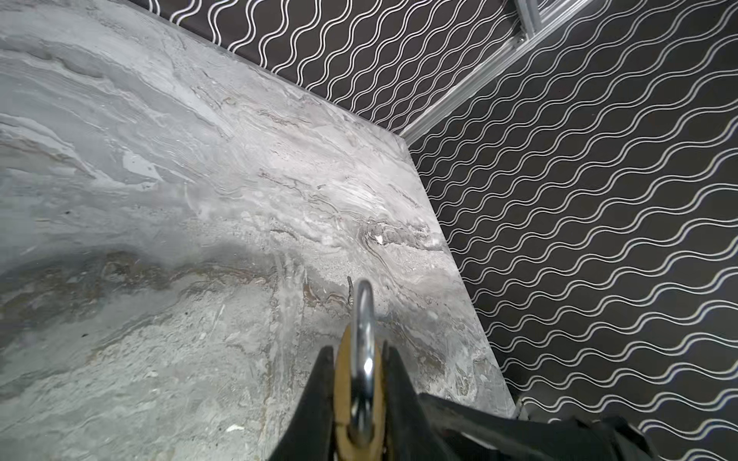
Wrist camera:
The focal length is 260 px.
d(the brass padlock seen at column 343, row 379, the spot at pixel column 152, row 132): 0.33 m.
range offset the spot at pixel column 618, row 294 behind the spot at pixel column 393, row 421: 0.45 m.
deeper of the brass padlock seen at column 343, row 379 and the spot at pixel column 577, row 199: The spot at pixel column 577, row 199.
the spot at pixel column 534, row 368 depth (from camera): 0.60 m.
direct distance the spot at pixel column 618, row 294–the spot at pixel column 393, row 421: 0.68 m.
